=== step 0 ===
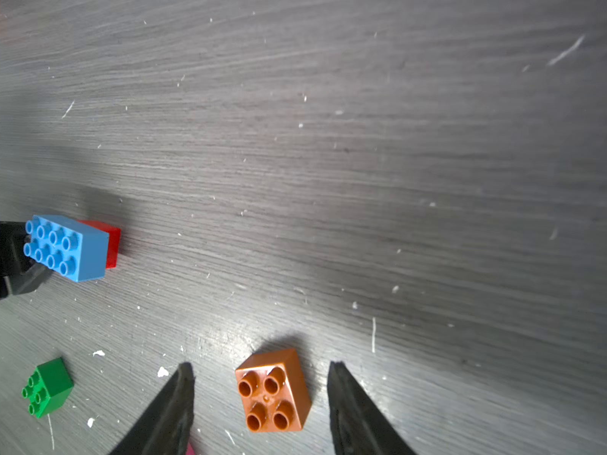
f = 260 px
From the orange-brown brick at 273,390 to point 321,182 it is 11 centimetres.
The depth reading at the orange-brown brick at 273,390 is 13 centimetres.
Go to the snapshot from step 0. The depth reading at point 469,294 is 12 centimetres.
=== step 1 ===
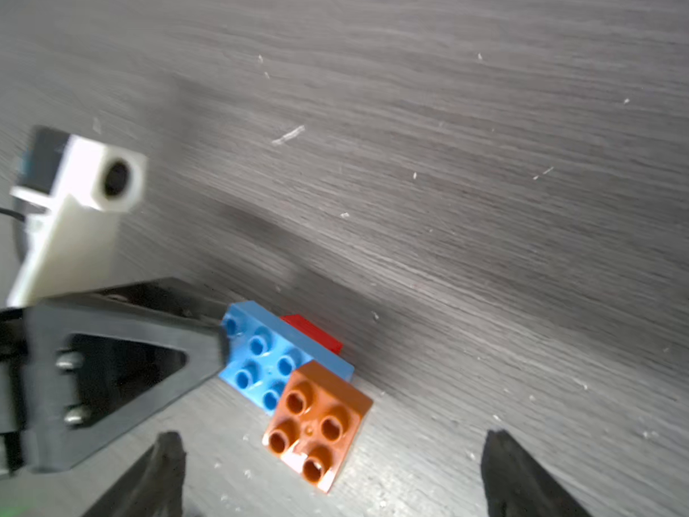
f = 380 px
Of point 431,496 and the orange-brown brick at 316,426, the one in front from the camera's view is the orange-brown brick at 316,426.
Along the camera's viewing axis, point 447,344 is 18 centimetres out.
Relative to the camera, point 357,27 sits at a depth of 21 centimetres.
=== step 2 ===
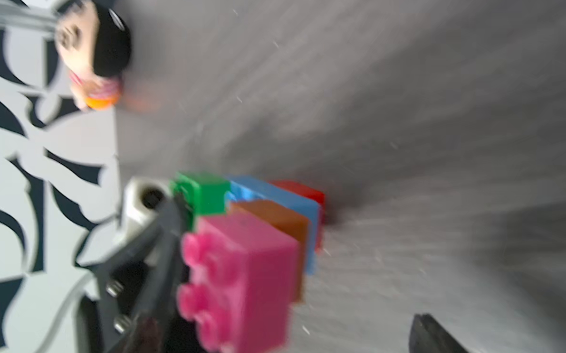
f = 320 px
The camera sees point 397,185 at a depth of 13 centimetres.
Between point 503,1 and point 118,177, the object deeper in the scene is point 118,177.
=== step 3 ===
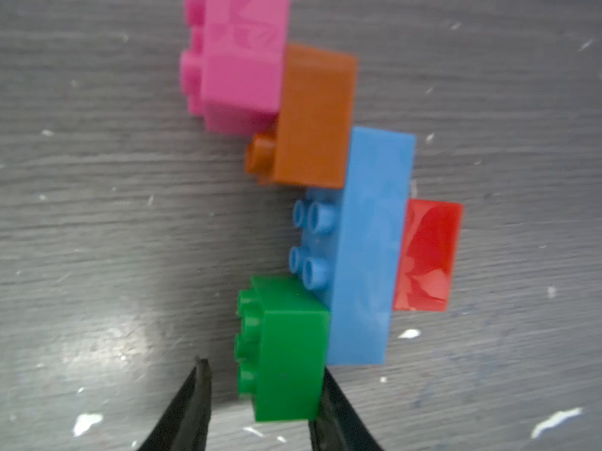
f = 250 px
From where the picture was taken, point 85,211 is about 7 centimetres away.
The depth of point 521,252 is 13 centimetres.
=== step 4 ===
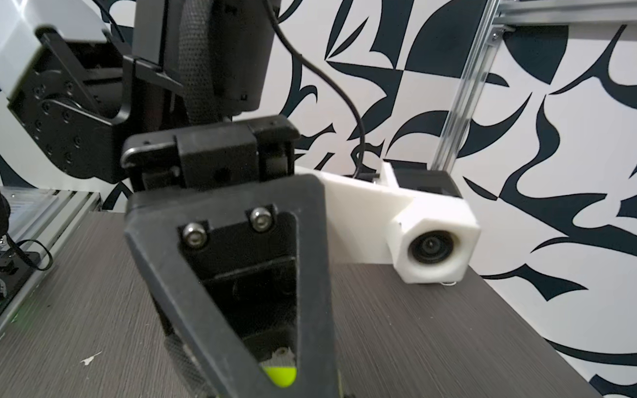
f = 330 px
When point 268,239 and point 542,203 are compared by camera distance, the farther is point 542,203.
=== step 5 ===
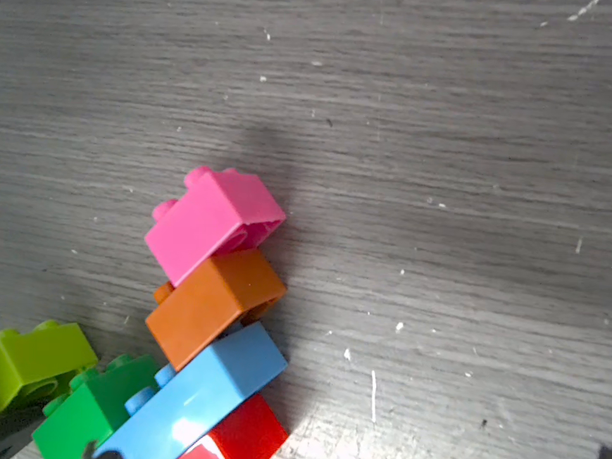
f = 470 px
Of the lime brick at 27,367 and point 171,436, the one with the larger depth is the lime brick at 27,367.
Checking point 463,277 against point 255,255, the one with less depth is point 463,277.
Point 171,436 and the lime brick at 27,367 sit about 7 centimetres from each other.
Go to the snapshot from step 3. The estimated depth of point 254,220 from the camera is 9 centimetres.
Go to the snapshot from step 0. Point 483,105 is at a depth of 12 centimetres.
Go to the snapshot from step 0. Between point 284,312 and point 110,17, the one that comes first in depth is point 284,312.
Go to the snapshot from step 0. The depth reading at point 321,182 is 14 centimetres.
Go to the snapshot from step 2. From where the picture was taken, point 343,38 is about 15 centimetres away.
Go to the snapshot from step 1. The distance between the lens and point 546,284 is 17 centimetres.
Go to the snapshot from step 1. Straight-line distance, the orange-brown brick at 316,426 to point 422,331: 7 centimetres.
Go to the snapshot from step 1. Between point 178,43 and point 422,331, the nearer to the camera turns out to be point 422,331.
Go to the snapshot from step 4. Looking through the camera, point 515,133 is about 65 centimetres away.
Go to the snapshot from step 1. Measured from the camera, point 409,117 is 20 centimetres away.
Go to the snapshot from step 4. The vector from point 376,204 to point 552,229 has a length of 54 centimetres.
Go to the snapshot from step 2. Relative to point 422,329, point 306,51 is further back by 8 centimetres.
